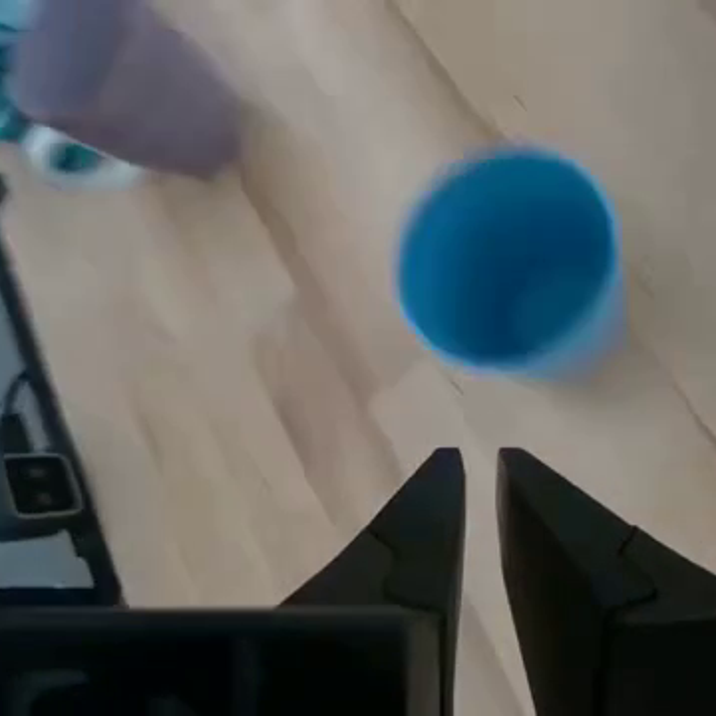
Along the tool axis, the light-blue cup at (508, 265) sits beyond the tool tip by 7.9 in.
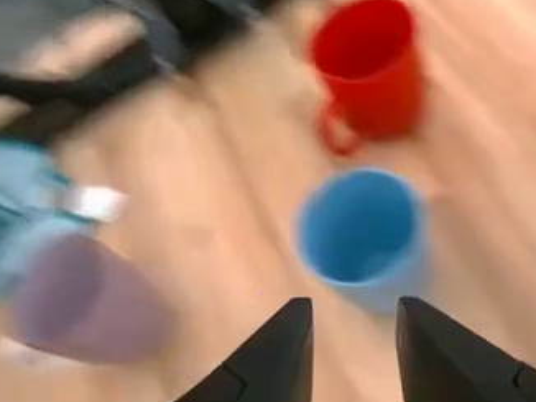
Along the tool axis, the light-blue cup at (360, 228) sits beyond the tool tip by 10.2 in.
